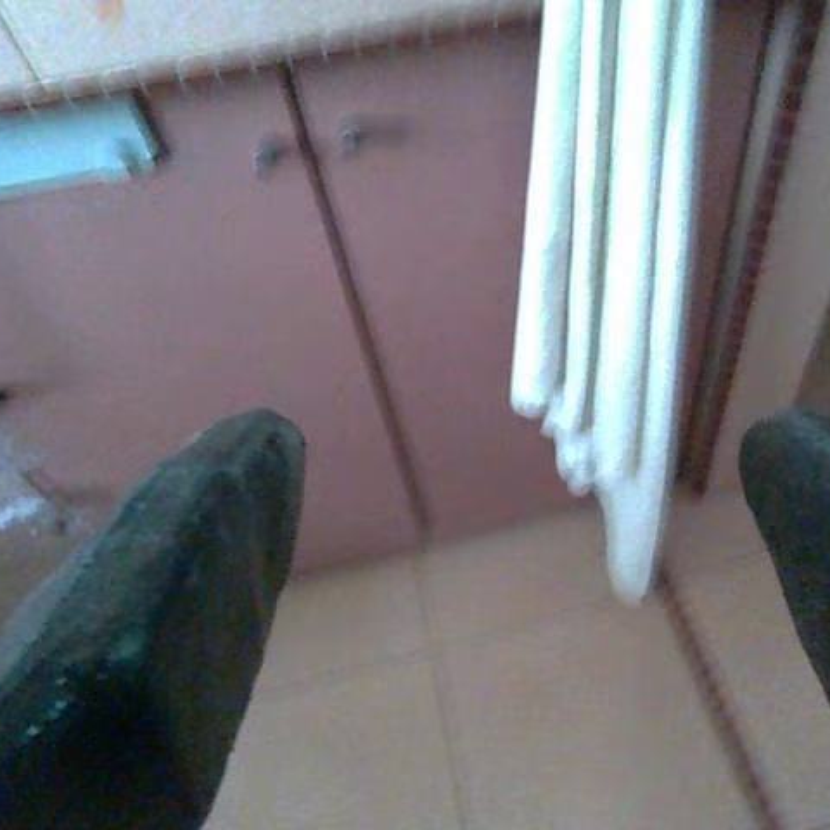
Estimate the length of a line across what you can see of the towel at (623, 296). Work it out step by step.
Actual span ≈ 12.1 cm
Endpoints: (519, 288), (686, 302)
Span in the image = √((686 - 519)² + (302 - 288)²) = 168 px
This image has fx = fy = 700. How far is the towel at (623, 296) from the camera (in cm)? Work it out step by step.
Distance from the camera = focal length · actual span / span in the image = 700 · 12.1 / 168 = 50.4 cm
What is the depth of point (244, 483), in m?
0.077
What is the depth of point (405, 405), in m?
0.740
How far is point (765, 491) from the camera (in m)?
0.096
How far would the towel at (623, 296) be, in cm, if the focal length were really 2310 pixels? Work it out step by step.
Distance from the camera = focal length · actual span / span in the image = 2310 · 12.1 / 168 = 166.4 cm
